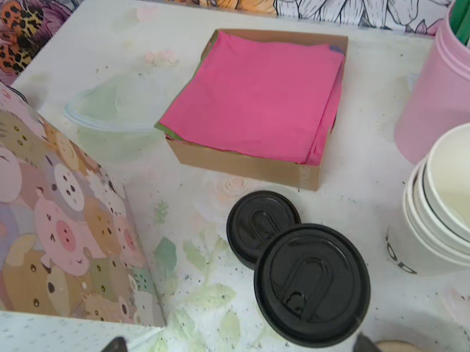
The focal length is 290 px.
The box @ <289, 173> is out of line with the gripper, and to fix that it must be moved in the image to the left.
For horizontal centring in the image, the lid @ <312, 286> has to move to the left.
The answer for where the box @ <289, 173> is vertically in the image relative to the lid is up.
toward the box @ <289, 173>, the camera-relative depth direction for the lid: farther
